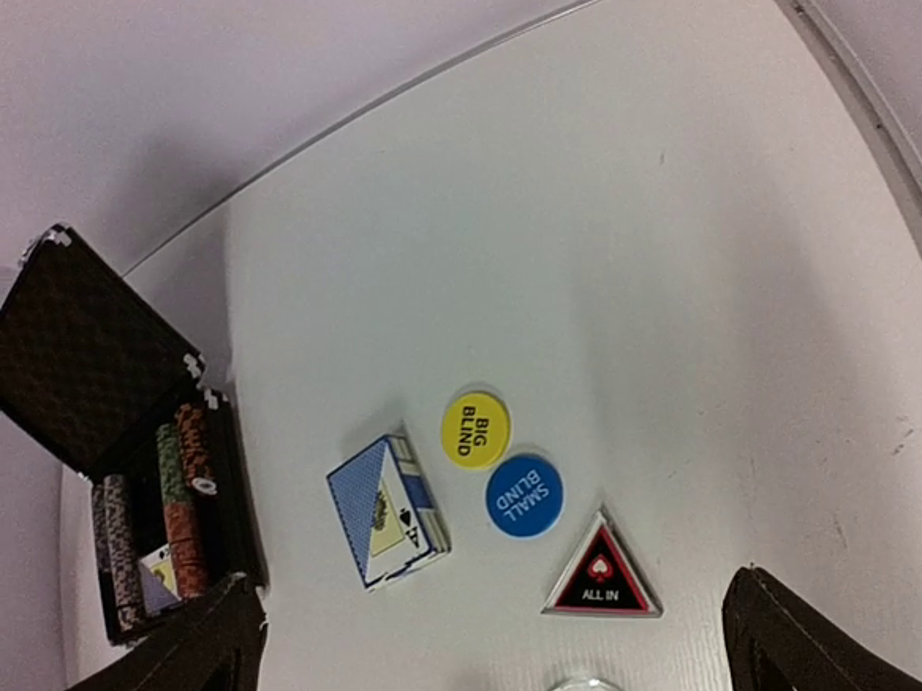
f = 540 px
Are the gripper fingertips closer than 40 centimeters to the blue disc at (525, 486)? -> Yes.
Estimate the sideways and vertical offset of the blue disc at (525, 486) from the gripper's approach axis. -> Right 2.2 centimeters / down 13.6 centimeters.
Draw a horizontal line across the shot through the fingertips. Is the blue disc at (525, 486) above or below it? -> Above.
